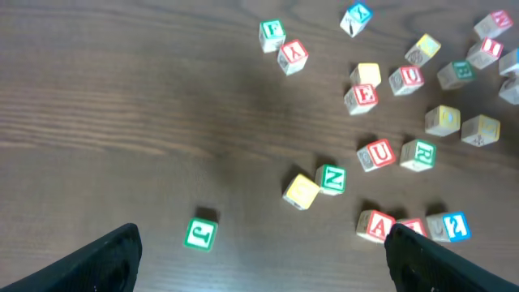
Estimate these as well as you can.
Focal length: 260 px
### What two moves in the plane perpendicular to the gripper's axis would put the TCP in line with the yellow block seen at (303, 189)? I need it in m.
0.050 meters to the right, 0.109 meters down

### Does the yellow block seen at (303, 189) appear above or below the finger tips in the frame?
above

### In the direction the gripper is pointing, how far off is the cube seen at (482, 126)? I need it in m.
0.262 meters

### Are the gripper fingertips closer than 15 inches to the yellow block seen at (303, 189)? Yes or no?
yes

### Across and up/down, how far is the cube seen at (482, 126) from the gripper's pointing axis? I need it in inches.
11.9 inches to the right, 2.4 inches down

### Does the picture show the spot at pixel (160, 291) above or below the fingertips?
below

